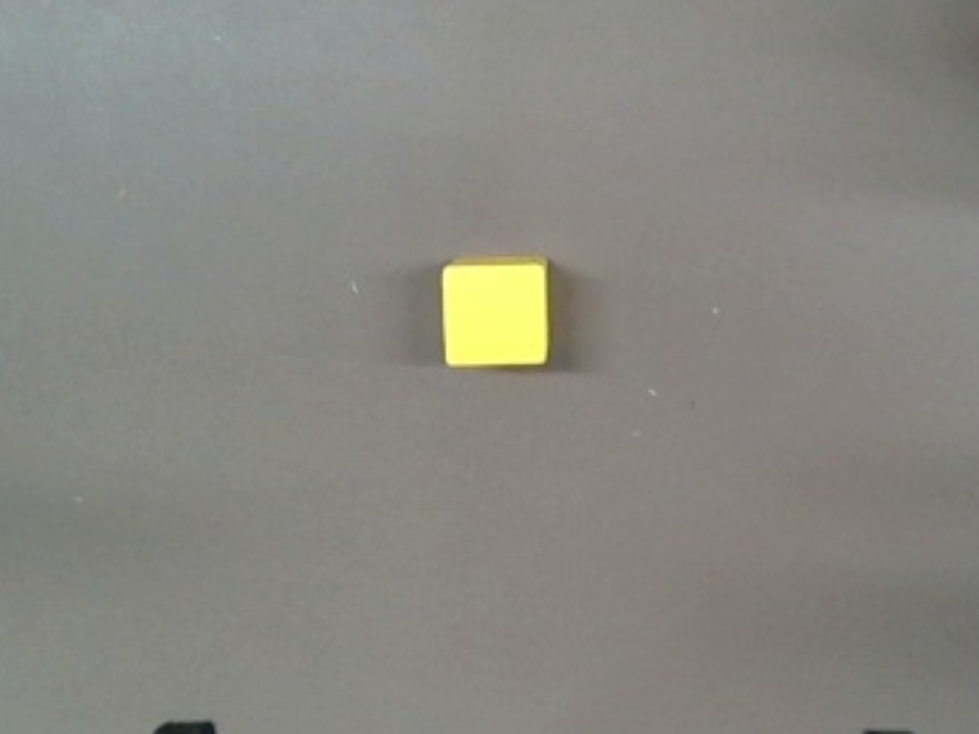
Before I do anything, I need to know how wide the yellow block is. 5.0 centimetres
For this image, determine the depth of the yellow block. 53.4 centimetres
